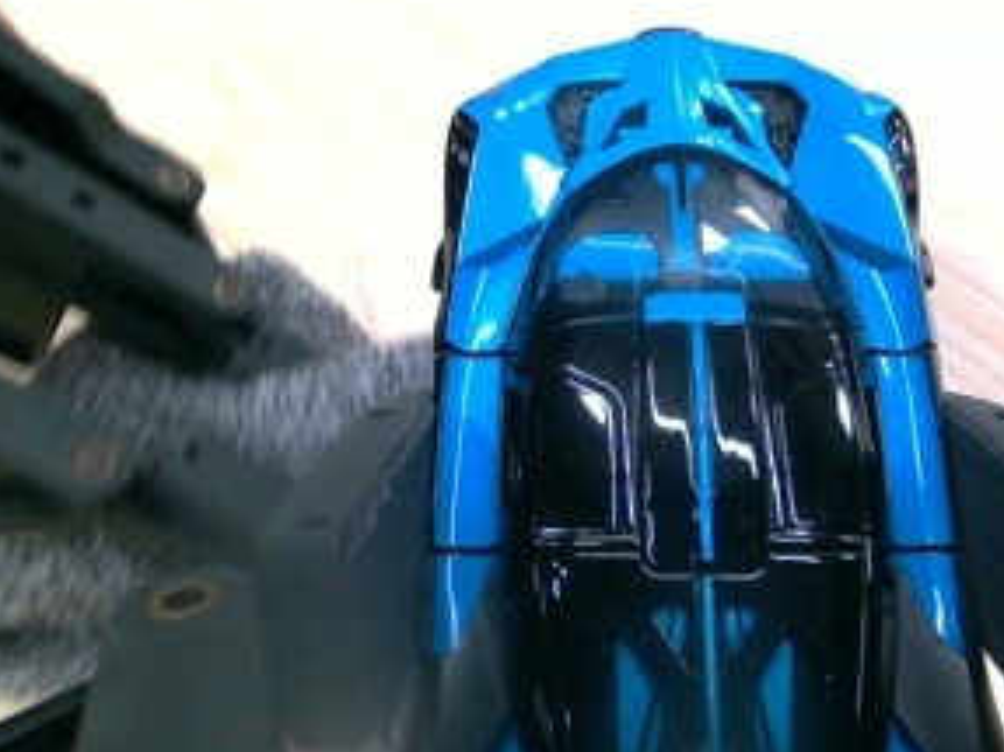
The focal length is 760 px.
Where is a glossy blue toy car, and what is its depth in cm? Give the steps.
Pixel: (701, 575)
Opposite edges: (439, 419), (935, 419)
Apparent size = 935 − 439 = 496 px
Actual size ≈ 5.4 cm
Distance = focal length × actual size ÷ apparent size = 760 × 5.4 ÷ 496 = 8.3 cm
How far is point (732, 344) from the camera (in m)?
0.082
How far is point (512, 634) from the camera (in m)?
0.079
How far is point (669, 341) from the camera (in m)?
0.082
